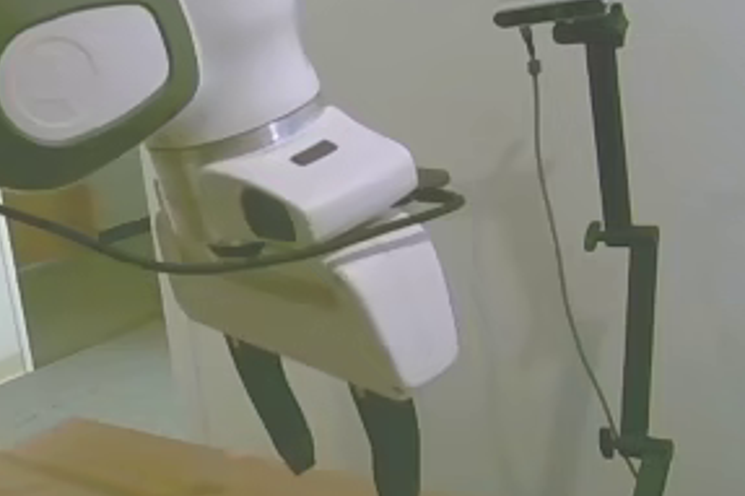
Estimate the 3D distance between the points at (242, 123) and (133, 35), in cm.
6.9
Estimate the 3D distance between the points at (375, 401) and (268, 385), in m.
0.103
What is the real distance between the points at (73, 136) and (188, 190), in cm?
8.2
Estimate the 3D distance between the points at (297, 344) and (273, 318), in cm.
1.9
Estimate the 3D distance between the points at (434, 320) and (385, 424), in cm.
7.5
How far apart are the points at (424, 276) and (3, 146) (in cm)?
18.4
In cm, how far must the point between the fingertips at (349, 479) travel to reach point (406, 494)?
4.9
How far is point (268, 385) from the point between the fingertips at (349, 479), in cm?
6.9
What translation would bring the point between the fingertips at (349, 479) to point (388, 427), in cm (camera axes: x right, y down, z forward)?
1.0, -3.7, -7.0
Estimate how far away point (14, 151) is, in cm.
40.0
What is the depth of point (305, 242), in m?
0.430
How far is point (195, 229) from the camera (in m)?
0.480
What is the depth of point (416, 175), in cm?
44.3
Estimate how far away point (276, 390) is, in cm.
58.2
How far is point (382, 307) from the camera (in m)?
0.430
